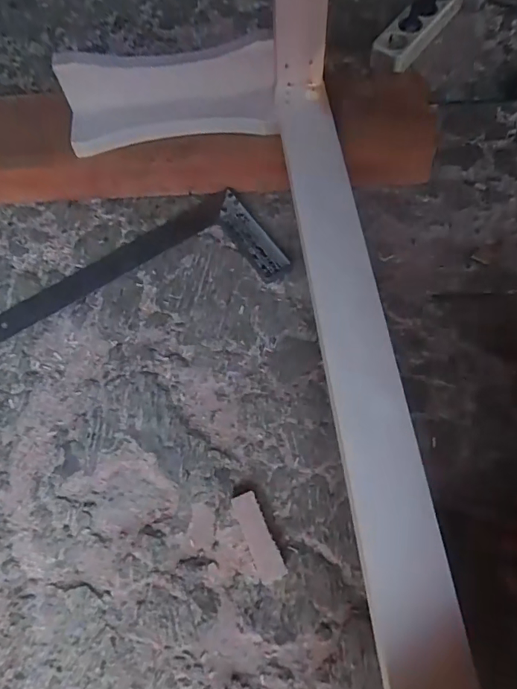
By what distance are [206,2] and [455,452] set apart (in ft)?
2.788

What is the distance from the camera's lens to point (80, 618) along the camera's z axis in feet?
1.514

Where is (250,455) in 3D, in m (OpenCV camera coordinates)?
(-0.008, 0.120, 0.520)

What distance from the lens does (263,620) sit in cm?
44.9

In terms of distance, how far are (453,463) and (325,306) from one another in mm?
215

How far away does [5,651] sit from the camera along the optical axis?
449mm

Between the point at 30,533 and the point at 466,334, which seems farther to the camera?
the point at 466,334

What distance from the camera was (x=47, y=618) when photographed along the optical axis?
18.19 inches

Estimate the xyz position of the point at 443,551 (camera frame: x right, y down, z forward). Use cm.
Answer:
(14.5, 16.2, 37.6)

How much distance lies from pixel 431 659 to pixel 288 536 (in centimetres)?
16.7

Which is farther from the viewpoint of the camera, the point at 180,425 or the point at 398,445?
the point at 180,425

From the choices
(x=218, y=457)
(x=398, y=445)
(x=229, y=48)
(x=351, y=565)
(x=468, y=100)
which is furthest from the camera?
(x=468, y=100)

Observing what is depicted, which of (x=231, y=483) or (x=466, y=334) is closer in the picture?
(x=231, y=483)

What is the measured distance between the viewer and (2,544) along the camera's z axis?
49.2 cm

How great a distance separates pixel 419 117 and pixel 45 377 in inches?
24.08

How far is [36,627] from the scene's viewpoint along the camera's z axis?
0.458m

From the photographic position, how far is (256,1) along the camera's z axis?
850mm

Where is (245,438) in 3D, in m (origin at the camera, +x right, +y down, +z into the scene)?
(-0.014, 0.104, 0.529)

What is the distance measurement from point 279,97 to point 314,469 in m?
0.445

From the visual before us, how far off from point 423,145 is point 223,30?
450 millimetres

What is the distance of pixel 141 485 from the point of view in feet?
1.695

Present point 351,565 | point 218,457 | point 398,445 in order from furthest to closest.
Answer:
point 218,457, point 351,565, point 398,445

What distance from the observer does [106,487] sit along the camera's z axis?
20.24 inches
